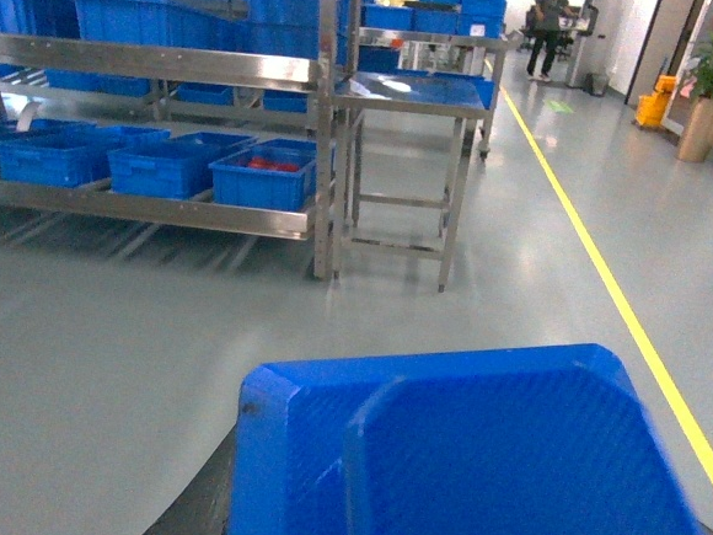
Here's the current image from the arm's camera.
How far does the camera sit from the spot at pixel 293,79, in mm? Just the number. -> 1701
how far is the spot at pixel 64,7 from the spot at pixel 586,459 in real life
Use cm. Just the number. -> 232.0
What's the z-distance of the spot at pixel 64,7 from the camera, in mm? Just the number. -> 1862
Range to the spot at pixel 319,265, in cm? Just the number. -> 215.8
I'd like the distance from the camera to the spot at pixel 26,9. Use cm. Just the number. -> 171.1
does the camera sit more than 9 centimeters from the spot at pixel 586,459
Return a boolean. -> false
